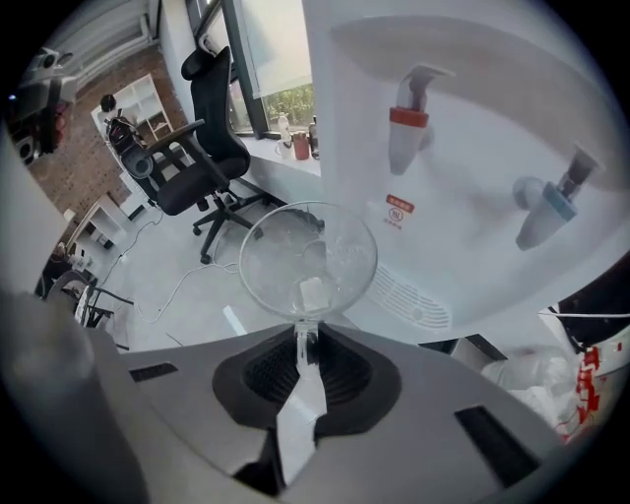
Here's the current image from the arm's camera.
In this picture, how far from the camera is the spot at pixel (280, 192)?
The spot at pixel (280, 192) appears at a camera distance of 94.6 centimeters.
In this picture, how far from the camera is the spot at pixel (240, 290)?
The spot at pixel (240, 290) appears at a camera distance of 74.8 centimeters.
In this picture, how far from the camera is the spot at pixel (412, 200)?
The spot at pixel (412, 200) appears at a camera distance of 14.1 centimeters.
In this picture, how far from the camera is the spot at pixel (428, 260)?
The spot at pixel (428, 260) appears at a camera distance of 16.9 centimeters.
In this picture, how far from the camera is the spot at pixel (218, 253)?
The spot at pixel (218, 253) appears at a camera distance of 90.6 centimeters.
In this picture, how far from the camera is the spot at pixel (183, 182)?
The spot at pixel (183, 182) appears at a camera distance of 56.6 centimeters.
